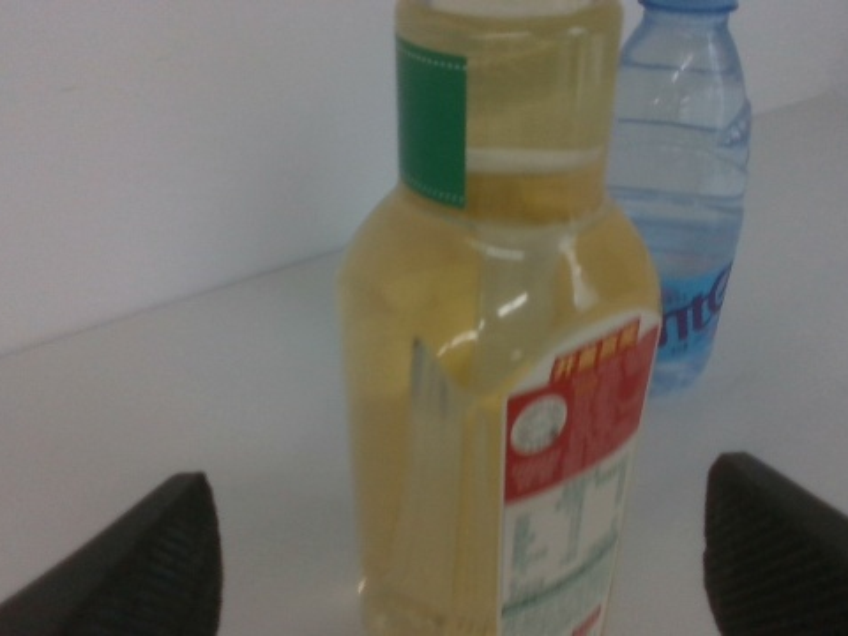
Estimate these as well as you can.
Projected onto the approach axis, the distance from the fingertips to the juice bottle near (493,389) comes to 5 centimeters.
